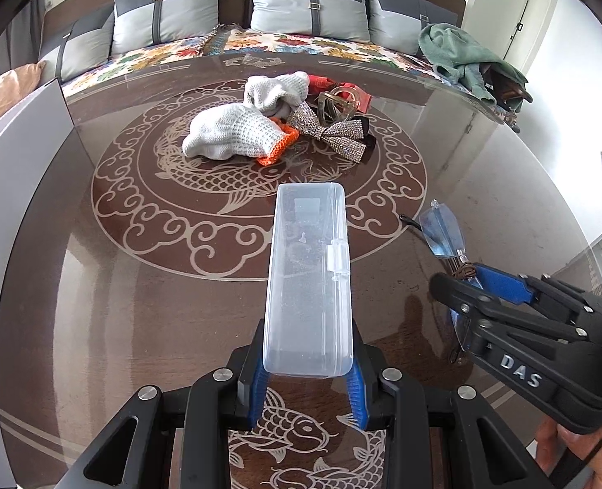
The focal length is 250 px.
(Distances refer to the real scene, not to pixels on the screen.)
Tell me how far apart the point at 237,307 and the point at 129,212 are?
12.6 cm

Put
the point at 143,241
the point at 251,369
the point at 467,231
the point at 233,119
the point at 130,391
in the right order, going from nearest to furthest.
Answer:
the point at 251,369 < the point at 130,391 < the point at 143,241 < the point at 233,119 < the point at 467,231

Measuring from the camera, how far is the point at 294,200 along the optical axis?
11.4 centimetres

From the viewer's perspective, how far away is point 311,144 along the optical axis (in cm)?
24.2

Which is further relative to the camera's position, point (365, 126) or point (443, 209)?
point (365, 126)

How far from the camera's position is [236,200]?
19.2cm

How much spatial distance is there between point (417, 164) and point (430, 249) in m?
0.114

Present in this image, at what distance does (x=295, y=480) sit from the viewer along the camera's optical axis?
9.4 cm

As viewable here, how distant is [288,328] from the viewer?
0.086 meters

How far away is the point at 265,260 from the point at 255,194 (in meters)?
0.060

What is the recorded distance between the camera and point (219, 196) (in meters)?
0.192

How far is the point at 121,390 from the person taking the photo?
106mm

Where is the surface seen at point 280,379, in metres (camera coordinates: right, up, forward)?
(-0.011, -0.075, 0.127)

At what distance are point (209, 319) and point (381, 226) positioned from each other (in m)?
0.144

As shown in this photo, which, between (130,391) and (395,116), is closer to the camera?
(130,391)

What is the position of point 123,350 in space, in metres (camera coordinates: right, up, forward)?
(-0.112, -0.064, 0.120)

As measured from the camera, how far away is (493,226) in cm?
22.1
